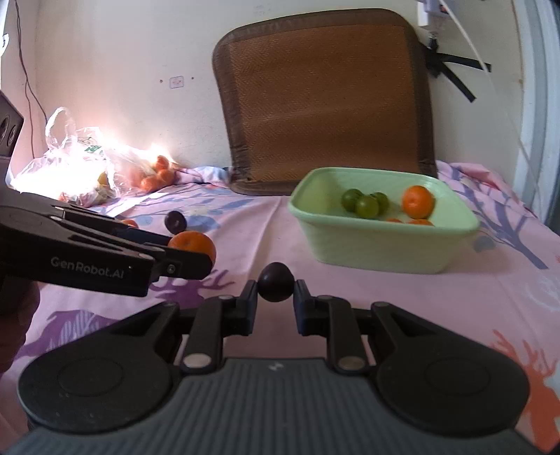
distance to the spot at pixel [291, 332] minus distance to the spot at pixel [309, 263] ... -0.07 meters
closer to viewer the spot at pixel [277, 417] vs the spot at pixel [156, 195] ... the spot at pixel [277, 417]
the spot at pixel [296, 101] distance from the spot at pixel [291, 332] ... 0.39 meters
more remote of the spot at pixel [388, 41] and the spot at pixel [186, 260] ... the spot at pixel [388, 41]
